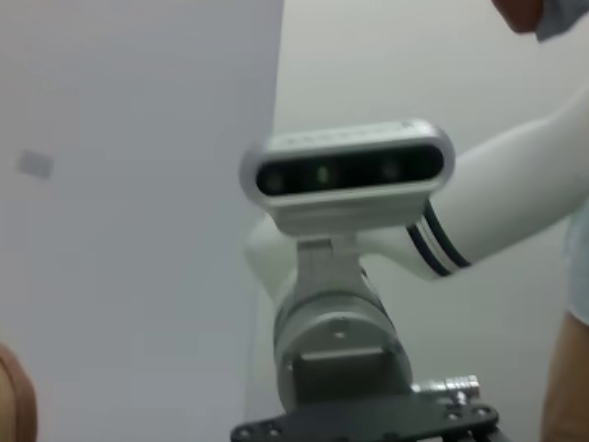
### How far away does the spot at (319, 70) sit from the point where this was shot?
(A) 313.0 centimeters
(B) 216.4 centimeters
B

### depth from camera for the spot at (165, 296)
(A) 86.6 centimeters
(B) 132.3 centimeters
A

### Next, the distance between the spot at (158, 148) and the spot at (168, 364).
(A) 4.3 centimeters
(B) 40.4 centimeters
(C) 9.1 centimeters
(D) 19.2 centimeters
D

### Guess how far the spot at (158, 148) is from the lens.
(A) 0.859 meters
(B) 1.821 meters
A

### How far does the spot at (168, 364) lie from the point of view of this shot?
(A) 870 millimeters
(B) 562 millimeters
A

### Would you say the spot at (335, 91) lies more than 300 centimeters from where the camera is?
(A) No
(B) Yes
A

